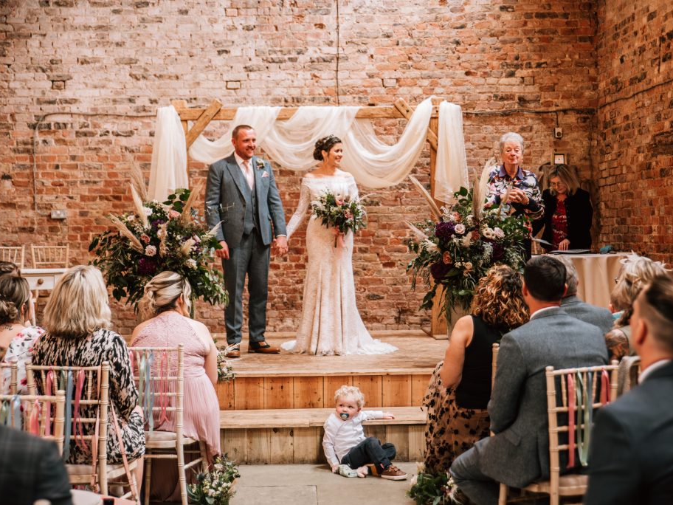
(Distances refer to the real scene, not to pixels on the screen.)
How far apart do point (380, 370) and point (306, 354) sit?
1081 mm

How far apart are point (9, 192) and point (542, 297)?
21.9 ft

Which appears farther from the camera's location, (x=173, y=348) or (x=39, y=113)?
(x=39, y=113)

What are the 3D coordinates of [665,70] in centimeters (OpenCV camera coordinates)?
(293, -162, 641)

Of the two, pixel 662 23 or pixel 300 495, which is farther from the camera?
pixel 662 23

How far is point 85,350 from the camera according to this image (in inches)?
120

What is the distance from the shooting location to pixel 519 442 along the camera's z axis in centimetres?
278

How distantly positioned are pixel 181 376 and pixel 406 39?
5507mm

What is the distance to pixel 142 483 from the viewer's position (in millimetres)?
3854

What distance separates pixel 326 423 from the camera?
15.0 ft

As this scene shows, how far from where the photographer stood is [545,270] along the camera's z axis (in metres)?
2.89

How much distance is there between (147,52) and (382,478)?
216 inches

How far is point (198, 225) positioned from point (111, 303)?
10.3 ft

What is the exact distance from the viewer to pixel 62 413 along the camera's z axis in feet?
8.54

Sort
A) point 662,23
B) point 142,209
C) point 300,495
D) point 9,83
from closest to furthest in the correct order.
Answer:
point 300,495, point 142,209, point 662,23, point 9,83

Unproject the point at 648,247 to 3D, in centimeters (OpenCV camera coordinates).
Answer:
(293, -5, 677)

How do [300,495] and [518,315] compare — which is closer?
[518,315]

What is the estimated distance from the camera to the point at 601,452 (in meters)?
1.50

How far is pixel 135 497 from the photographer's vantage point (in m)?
3.24

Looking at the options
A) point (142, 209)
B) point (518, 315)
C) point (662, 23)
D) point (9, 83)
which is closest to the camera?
point (518, 315)

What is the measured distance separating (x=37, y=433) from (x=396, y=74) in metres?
6.07

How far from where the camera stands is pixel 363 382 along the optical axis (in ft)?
17.0

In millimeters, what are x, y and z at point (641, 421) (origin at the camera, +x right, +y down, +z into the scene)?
(626, 348, 1478)
